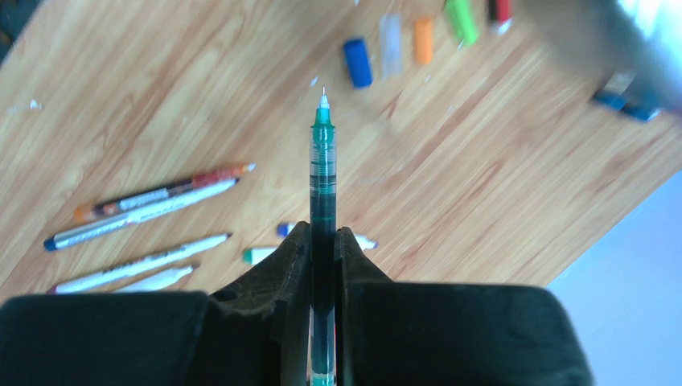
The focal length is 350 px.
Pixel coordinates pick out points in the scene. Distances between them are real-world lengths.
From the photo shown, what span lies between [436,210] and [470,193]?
4.3 centimetres

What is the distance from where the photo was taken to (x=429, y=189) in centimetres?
34.9

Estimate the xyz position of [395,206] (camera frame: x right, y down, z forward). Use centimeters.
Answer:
(5.7, 1.5, 34.3)

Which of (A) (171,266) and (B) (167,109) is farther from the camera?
(A) (171,266)

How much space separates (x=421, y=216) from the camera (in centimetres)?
36.6

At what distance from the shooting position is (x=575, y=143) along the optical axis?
40.2 cm

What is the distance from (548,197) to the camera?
443 millimetres

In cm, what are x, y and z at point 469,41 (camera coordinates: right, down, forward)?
(10.1, -11.5, 26.4)

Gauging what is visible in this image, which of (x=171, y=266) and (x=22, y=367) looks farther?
(x=171, y=266)

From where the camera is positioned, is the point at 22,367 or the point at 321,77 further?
the point at 321,77

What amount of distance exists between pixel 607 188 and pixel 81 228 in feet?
2.02

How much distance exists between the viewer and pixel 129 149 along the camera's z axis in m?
0.22

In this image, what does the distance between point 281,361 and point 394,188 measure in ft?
0.89

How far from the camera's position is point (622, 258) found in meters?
0.55

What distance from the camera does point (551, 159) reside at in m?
0.40

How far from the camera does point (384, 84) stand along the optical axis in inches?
10.46

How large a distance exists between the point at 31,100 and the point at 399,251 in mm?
329

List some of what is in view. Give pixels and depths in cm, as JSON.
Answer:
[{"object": "green pen", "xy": [324, 161], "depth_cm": 11.9}, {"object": "wooden table", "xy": [201, 96], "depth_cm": 22.0}]
